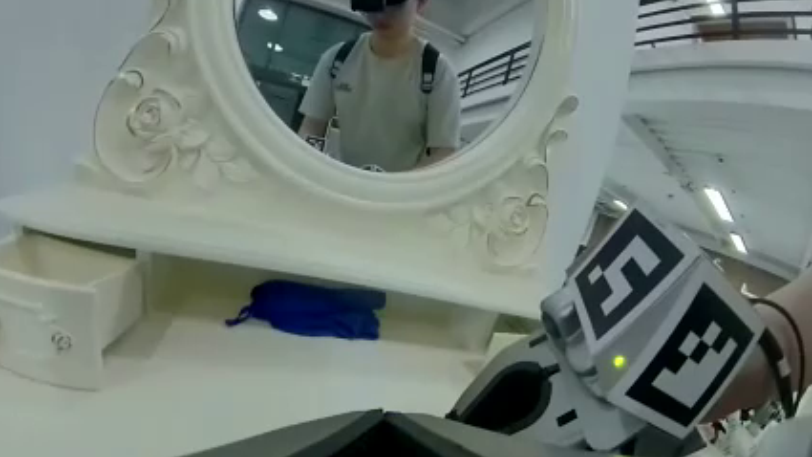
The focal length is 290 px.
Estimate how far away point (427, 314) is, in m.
0.42
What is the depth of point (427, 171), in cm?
36.6
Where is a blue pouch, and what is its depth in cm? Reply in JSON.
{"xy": [310, 310], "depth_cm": 31.7}
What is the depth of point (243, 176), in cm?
31.3
